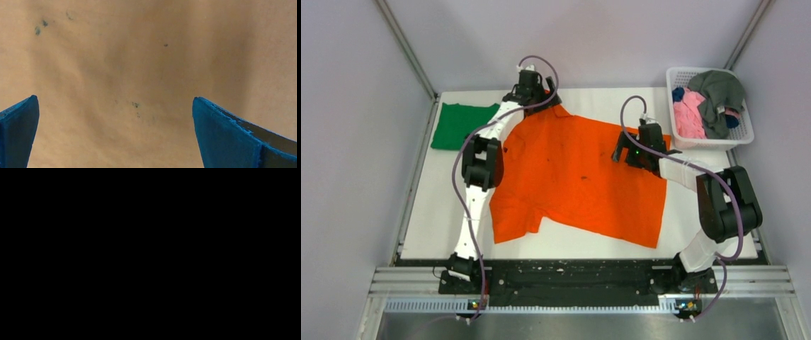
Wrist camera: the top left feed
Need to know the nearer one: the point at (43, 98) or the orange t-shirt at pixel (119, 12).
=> The orange t-shirt at pixel (119, 12)
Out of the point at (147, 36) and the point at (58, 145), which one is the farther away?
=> The point at (58, 145)
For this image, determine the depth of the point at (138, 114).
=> Approx. 18.4 cm
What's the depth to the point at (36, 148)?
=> Approx. 21.2 cm
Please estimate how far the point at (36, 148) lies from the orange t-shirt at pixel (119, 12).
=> Approx. 13.5 cm
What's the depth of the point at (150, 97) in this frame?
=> Approx. 17.9 cm
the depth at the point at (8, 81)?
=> Approx. 20.5 cm
